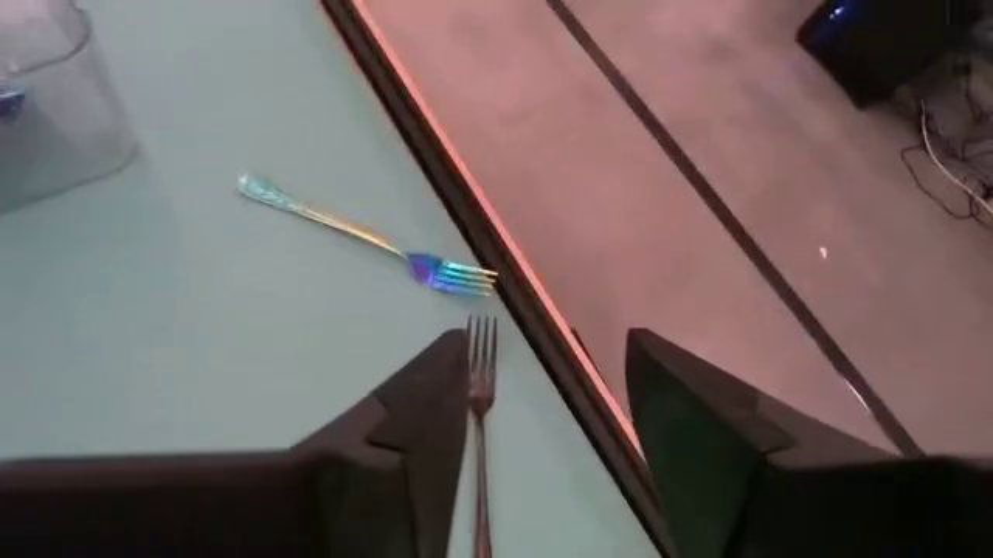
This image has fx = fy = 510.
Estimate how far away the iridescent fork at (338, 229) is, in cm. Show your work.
Actual size ≈ 20.3 cm
Opposite edges: (238, 189), (490, 291)
Size in pixels = √((490 - 238)² + (291 - 189)²) = 272 px
Depth = focal length × actual size / size in pixels = 510 × 20.3 / 272 = 38.1 cm
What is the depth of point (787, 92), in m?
2.060
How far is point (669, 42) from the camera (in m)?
1.994
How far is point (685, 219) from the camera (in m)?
1.623
